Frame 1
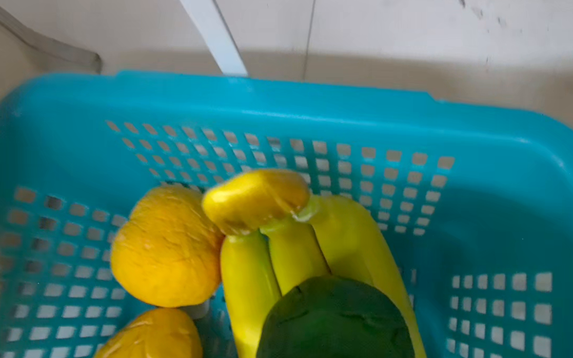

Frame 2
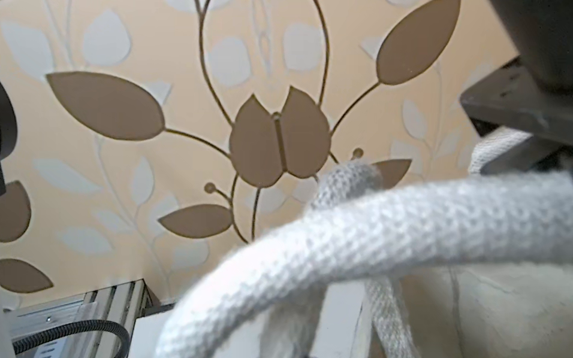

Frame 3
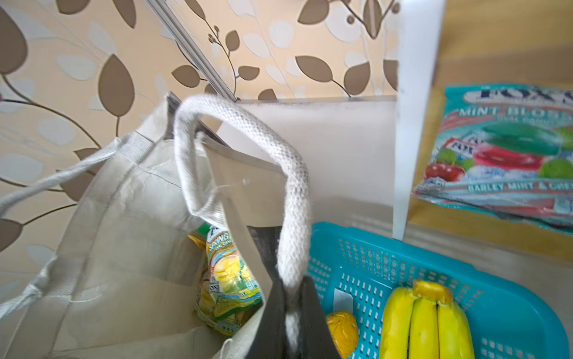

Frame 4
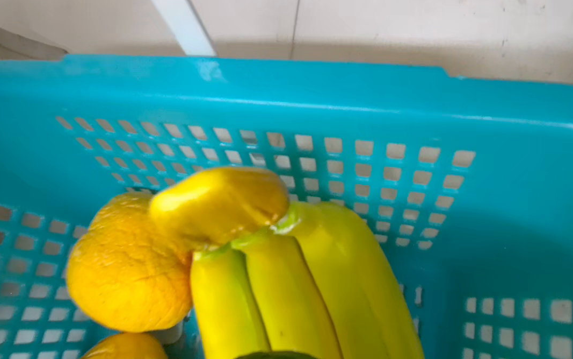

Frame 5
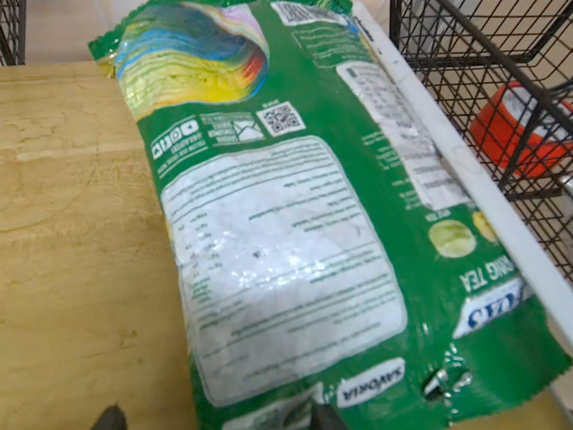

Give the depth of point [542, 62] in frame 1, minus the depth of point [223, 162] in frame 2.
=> -364 mm
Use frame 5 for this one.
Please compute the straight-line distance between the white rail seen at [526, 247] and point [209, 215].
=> About 104 mm
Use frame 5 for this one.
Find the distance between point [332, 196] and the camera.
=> About 116 mm
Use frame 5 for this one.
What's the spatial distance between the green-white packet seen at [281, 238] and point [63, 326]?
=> About 76 mm
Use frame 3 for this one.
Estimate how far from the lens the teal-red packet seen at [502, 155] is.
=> About 173 mm
